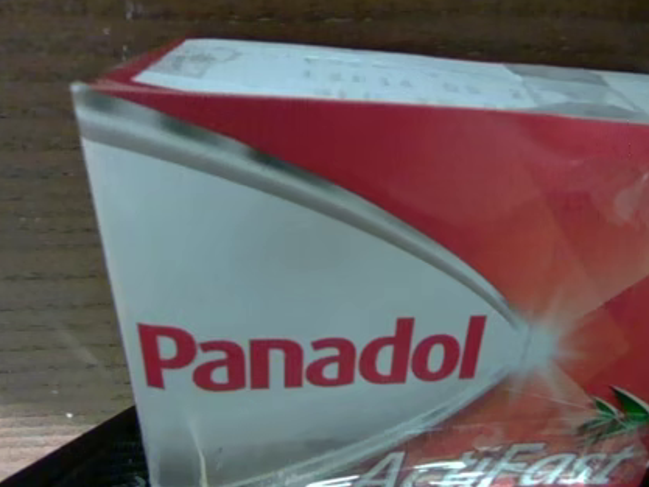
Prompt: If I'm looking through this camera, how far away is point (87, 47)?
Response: 2.8 inches

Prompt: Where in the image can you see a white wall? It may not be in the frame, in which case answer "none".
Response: none

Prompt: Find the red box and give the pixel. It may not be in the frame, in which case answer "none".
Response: (400, 304)

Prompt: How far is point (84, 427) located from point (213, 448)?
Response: 2.1 inches

